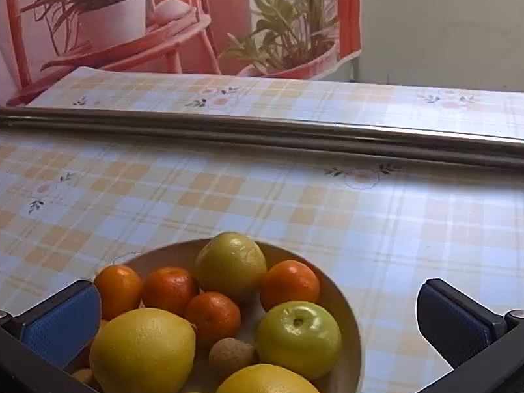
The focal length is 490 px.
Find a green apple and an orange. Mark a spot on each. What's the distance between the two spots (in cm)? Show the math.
Green apple: pixel (298, 336), depth ≈ 24.4 cm
Orange: pixel (290, 280), depth ≈ 28.4 cm
Offset across the image ≈ 2.1 cm
Depth offset = 28.4 - 24.4 = 4.0 cm
Distance = √(offset across the image² + depth offset²) = √(2.1² + 4.0²) = 4.5 cm
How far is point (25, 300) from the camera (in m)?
0.35
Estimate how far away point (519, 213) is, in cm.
34.6
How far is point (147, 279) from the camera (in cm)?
30.6
